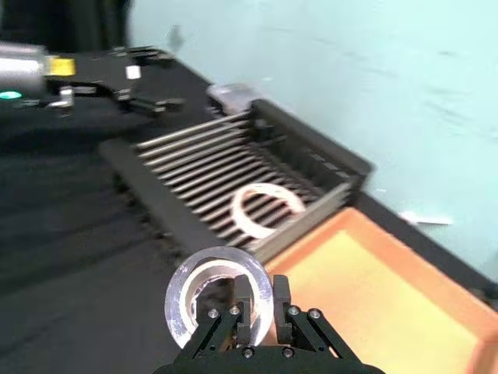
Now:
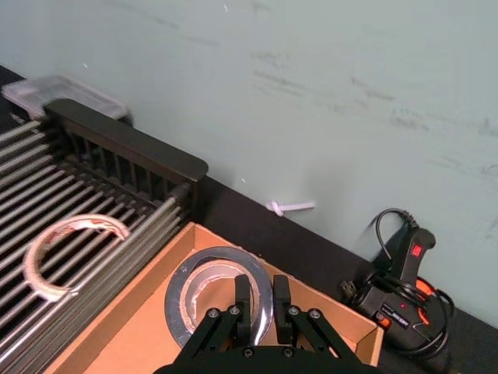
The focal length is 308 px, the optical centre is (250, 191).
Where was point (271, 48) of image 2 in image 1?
[450, 86]
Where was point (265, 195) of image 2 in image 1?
[403, 205]
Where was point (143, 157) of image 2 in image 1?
[325, 151]
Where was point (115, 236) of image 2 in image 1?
[285, 205]
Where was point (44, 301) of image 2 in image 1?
[241, 233]
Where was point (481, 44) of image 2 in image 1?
out of view
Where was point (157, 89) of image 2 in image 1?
[330, 104]
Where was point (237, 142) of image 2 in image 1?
[390, 157]
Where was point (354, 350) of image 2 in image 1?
[479, 344]
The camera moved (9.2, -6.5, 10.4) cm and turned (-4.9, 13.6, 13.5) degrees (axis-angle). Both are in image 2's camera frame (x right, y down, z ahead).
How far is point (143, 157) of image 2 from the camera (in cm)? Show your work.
Match in image 1: (325, 151)
Lens distortion: small
With the camera's turn undone = (325, 151) rotated by (4.9, -13.6, -13.5) degrees = (237, 117)
Disparity in x = 237 - 143 = 94 px
Pixels from centre = 237 - 250 = -13 px
Depth = (focal length · move right - pixels from centre · move ahead) / disparity = (308 · 9.2 - (-13) · 10.4) / 94 = (2833.6 - (-135.2)) / 94 = 2968.8 / 94 = 31.6 cm
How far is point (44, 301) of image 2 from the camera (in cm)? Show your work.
Match in image 1: (241, 233)
Lens distortion: small
With the camera's turn undone = (241, 233) rotated by (4.9, -13.6, -13.5) degrees = (174, 217)
Disparity in x = 174 - 44 = 130 px
Pixels from centre = 174 - 250 = -76 px
Depth = (focal length · move right - pixels from centre · move ahead) / disparity = (308 · 9.2 - (-76) · 10.4) / 130 = (2833.6 - (-790.4)) / 130 = 3624 / 130 = 27.9 cm
